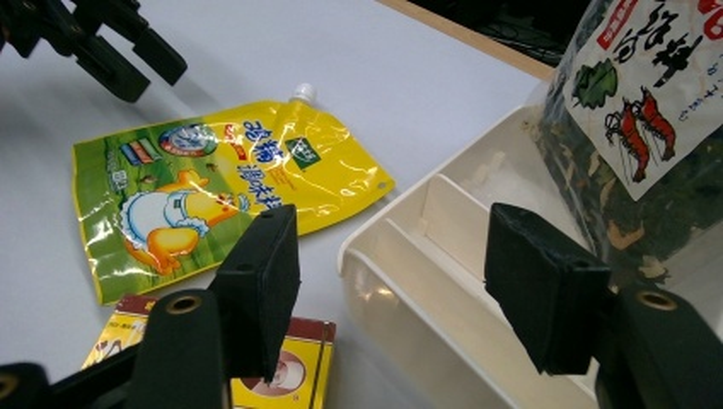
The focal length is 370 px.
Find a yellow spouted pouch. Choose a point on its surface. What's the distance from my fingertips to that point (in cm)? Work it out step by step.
Where the fingertips would meet: at (390, 226), depth ~ 11.2 cm
Yellow spouted pouch: at (176, 181), depth ~ 25.6 cm
Forward = object depth - fingertip depth = 25.6 - 11.2 = 14.4 cm
Right of the fingertips ~ -13.6 cm
Down from the fingertips ~ -2.2 cm
Straight-line distance = sqrt(forward**2 + right**2 + down**2) = sqrt(14.4**2 + (-13.6)**2 + (-2.2)**2) = 19.9 cm
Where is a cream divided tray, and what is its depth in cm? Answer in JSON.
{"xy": [432, 283], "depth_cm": 20.1}
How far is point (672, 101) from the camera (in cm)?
16.4
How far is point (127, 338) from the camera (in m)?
0.188
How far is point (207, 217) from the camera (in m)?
0.245
